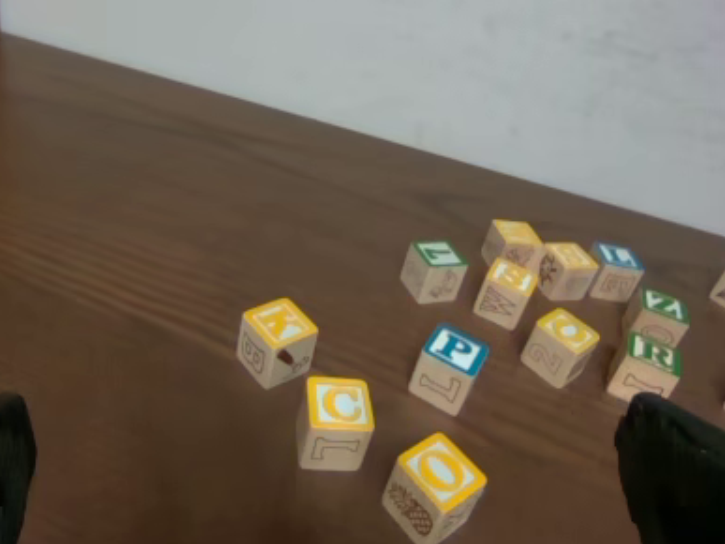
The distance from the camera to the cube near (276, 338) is 12 in.
